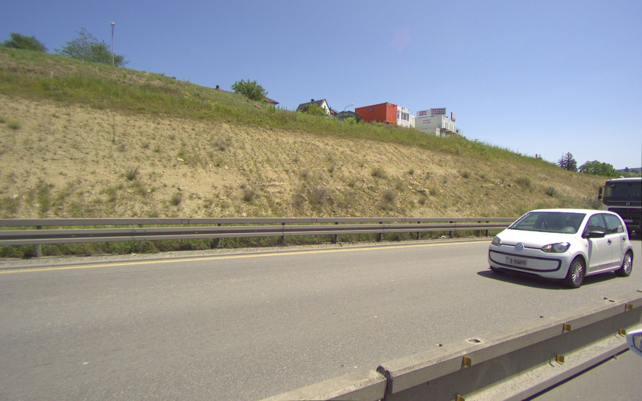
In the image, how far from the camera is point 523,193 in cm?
2869

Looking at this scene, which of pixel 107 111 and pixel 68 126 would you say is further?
pixel 107 111

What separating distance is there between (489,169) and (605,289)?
28.1m

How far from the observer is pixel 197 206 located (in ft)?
43.5

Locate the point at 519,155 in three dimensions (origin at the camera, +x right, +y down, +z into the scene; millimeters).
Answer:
(23902, -5593, 40236)

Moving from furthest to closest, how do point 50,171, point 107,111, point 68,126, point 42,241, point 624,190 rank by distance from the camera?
1. point 624,190
2. point 107,111
3. point 68,126
4. point 50,171
5. point 42,241

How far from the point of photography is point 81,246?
7.85m

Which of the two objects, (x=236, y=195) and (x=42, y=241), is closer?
(x=42, y=241)

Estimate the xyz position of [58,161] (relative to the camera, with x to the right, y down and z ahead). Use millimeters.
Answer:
(-10335, -1534, 12827)

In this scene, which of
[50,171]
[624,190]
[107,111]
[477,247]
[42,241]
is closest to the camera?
[42,241]

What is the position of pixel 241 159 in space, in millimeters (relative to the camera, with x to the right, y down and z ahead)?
(-4359, -2237, 17504)

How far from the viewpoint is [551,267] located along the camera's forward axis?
21.7 feet

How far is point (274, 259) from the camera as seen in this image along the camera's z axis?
26.4 ft

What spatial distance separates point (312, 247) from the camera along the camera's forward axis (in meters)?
9.91

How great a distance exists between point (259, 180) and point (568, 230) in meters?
12.6

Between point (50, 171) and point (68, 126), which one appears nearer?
point (50, 171)

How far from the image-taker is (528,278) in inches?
261

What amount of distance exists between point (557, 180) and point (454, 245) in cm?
3331

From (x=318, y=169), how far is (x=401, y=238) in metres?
8.37

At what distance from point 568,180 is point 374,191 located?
32.1m

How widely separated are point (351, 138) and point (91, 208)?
731 inches

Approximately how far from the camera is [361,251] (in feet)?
31.1

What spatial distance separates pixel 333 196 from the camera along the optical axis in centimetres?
1737
